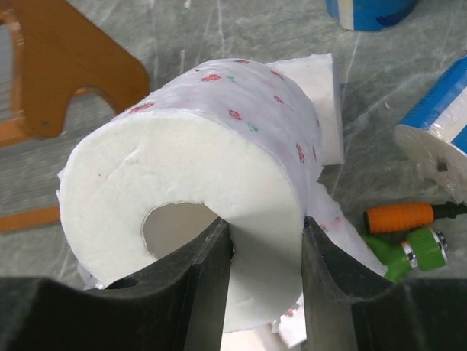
If the camera rolled a half turn around its lens axis, which side of the image would the blue roll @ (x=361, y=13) be on, left or right?
=> left
If this image were projected onto a see-through screen, is the orange handle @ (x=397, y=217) on the right or left for viewers behind the screen?
=> left
